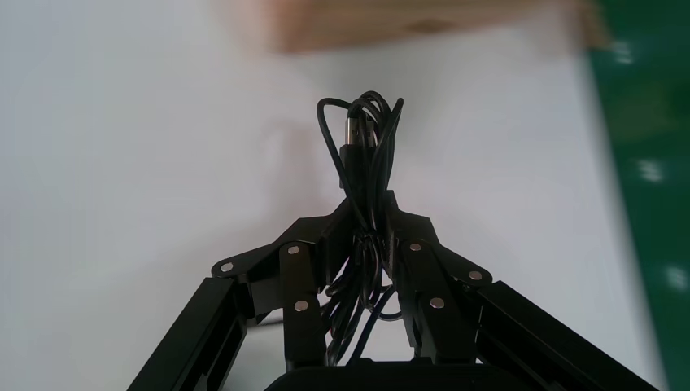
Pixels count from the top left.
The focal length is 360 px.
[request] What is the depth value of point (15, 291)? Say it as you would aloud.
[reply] fifteen centimetres
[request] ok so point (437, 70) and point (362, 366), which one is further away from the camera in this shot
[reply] point (437, 70)
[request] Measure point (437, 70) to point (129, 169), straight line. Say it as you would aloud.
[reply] twenty centimetres
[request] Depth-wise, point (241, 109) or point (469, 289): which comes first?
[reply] point (469, 289)
